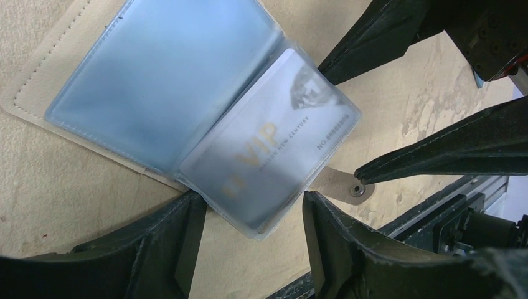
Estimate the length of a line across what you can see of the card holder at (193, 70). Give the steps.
Actual span ≈ 11.7 cm
Edges: (107, 28), (312, 179)
Span in pixels = √((312 - 107)² + (179 - 28)²) = 255 px
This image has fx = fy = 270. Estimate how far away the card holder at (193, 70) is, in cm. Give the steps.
Depth = focal length × actual span / span in pixels = 270 × 11.7 / 255 = 12.4 cm
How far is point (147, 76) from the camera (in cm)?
11.5
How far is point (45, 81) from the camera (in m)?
0.105
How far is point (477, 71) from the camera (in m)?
0.143
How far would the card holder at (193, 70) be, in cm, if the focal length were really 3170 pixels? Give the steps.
Depth = focal length × actual span / span in pixels = 3170 × 11.7 / 255 = 145.4 cm
